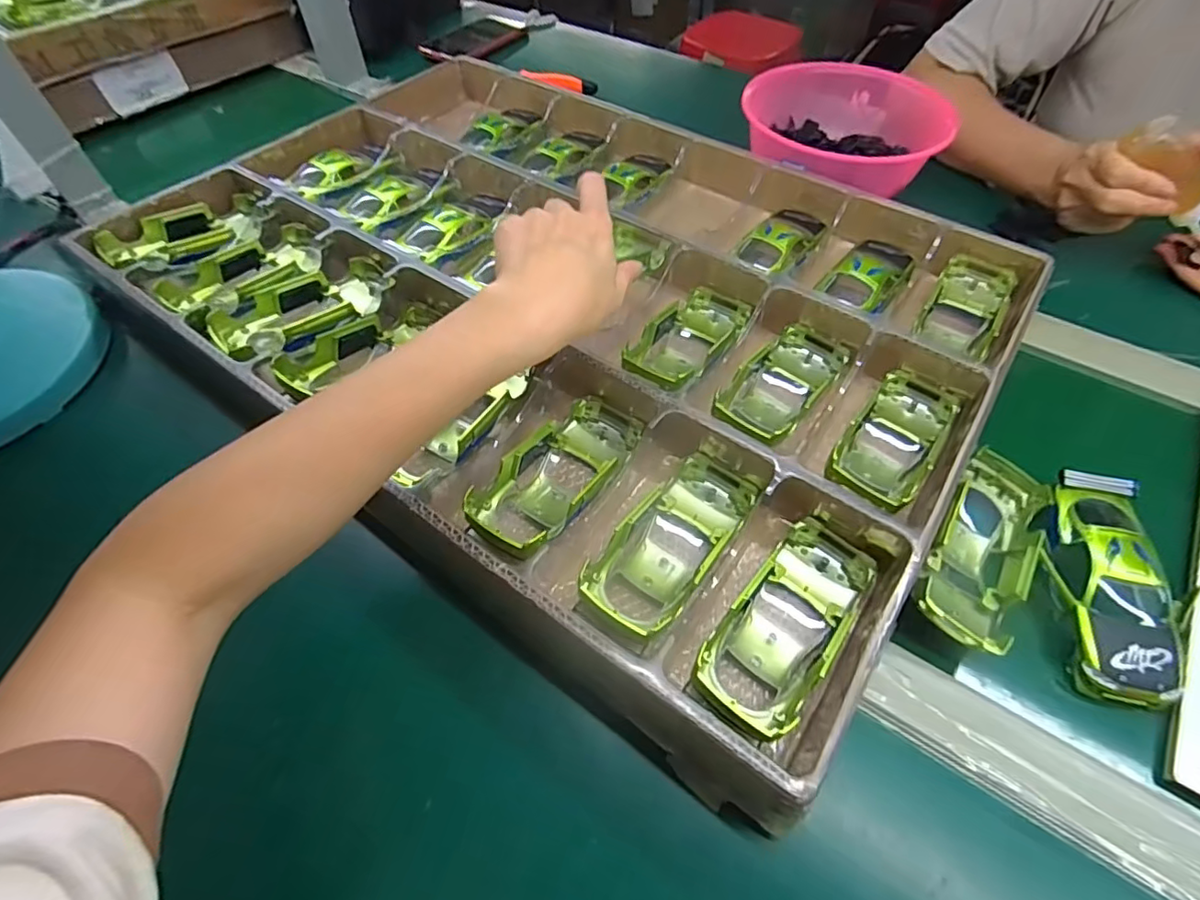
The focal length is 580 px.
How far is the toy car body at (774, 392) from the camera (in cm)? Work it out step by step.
Opposite edges: (820, 337), (738, 428)
Actual span: about 8.8 cm
Span in pixels = sqrt((820 - 738)^2 + (428 - 337)^2) = 122 px
Distance from the camera = focal length * actual span / span in pixels = 580 * 8.8 / 122 = 41.8 cm
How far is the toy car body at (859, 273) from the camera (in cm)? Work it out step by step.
Opposite edges: (890, 245), (843, 304)
Actual span: about 6.1 cm
Span in pixels = sqrt((890 - 843)^2 + (304 - 245)^2) = 75 px
Distance from the camera = focal length * actual span / span in pixels = 580 * 6.1 / 75 = 47.2 cm
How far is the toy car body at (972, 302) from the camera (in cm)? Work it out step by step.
Opposite edges: (982, 262), (947, 351)
Actual span: about 7.6 cm
Span in pixels = sqrt((982 - 947)^2 + (351 - 262)^2) = 96 px
Distance from the camera = focal length * actual span / span in pixels = 580 * 7.6 / 96 = 45.9 cm
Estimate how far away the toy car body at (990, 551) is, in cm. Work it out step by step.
Opposite edges: (1019, 467), (953, 640)
Actual span: about 11.1 cm
Span in pixels = sqrt((1019 - 953)^2 + (640 - 467)^2) = 185 px
Distance from the camera = focal length * actual span / span in pixels = 580 * 11.1 / 185 = 34.8 cm
